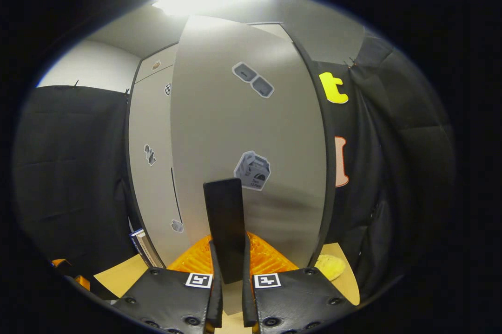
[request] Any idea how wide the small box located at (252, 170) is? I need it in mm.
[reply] 36
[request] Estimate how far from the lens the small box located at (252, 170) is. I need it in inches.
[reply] 5.9
